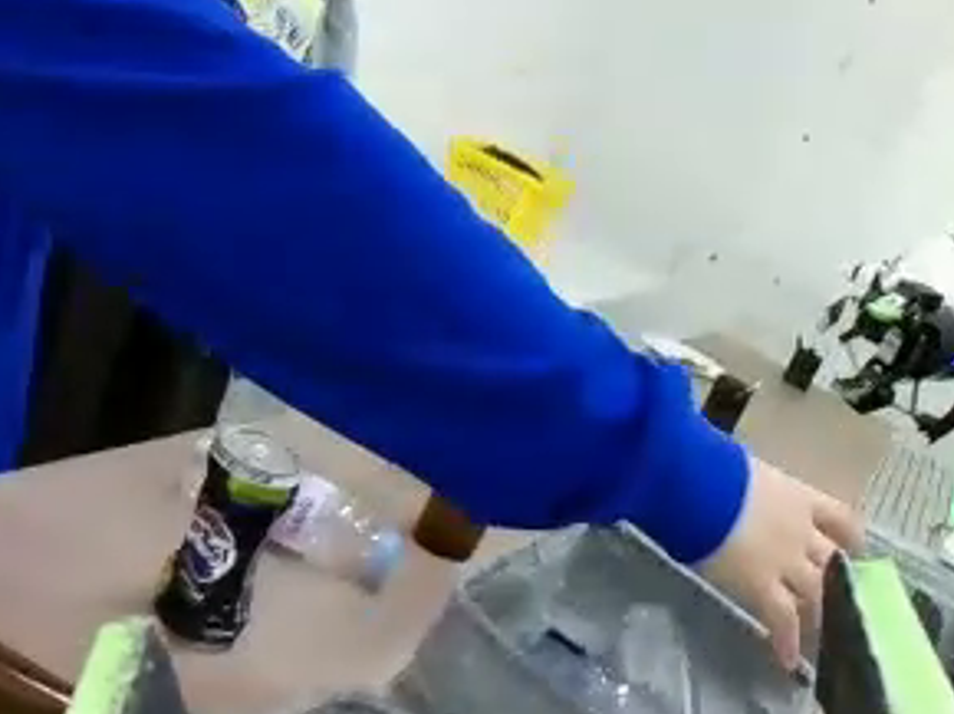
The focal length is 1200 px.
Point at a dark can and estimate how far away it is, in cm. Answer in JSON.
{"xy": [251, 482], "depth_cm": 66.9}
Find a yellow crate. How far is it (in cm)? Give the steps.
Location: (534, 202)
Opposite edges: (448, 155), (553, 217)
Size in the image = sqrt((553 - 448)^2 + (217 - 155)^2) = 122 px
True size ≈ 27.0 cm
Distance from the camera = focal length * true size / size in the image = 1200 * 27.0 / 122 = 265.6 cm
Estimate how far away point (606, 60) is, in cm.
371.1
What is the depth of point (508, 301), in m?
0.515
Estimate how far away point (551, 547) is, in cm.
78.9
